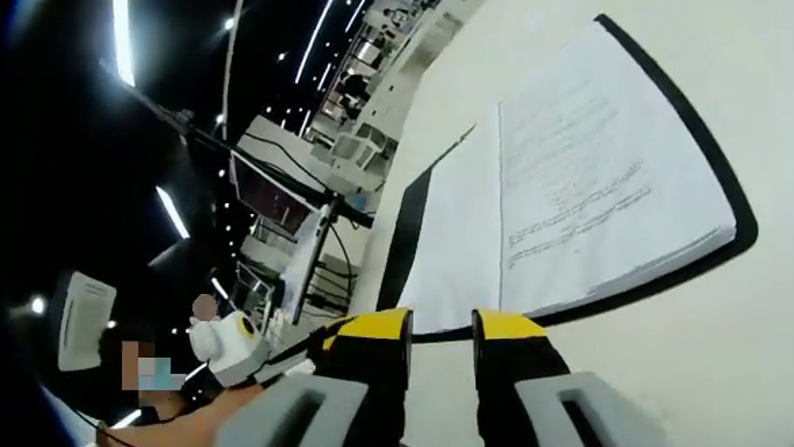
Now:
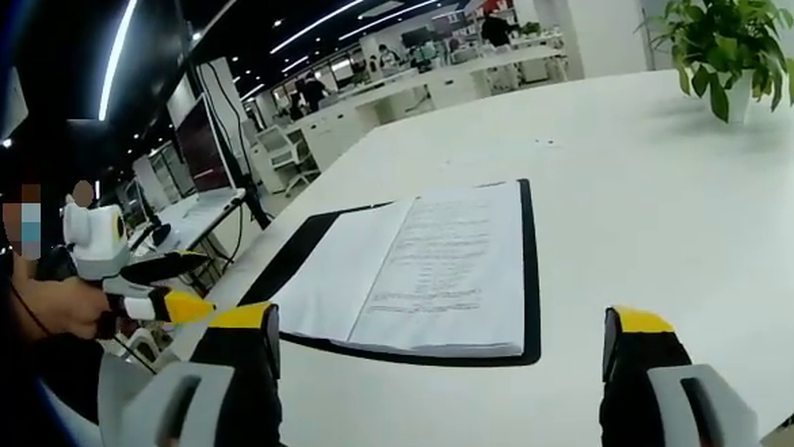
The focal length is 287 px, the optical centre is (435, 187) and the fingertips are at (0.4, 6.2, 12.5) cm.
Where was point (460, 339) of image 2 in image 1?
[647, 253]
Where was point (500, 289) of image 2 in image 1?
[661, 151]
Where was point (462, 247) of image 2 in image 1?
[580, 124]
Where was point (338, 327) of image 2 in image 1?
[482, 303]
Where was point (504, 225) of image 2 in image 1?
[614, 71]
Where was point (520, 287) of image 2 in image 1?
[685, 135]
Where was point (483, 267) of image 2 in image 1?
[622, 134]
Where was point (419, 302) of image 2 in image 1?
[568, 223]
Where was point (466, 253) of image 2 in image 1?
[591, 129]
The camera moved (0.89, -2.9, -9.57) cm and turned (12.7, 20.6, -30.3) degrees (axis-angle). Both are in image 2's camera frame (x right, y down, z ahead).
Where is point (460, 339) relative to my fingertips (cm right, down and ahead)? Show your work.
In image 1: (647, 253)
Lens distortion: too large to triangulate
Depth ~ 23.5 cm
Right of the camera ~ 2.2 cm
Down from the camera ~ 13.9 cm
Offset = (right, down, depth) - fingertips = (2.2, 13.9, 23.5) - (0.4, 6.2, 12.5) = (1.8, 7.7, 11.0) cm
Would the fingertips close on that exact spot? no
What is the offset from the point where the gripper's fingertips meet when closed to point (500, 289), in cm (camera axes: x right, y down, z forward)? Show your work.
In image 1: (661, 151)
Lens distortion: too large to triangulate
Depth ~ 27.5 cm
Right of the camera ~ 6.6 cm
Down from the camera ~ 10.5 cm
Offset = (right, down, depth) - fingertips = (6.6, 10.5, 27.5) - (0.4, 6.2, 12.5) = (6.2, 4.3, 15.0) cm
Would the fingertips close on that exact spot? no
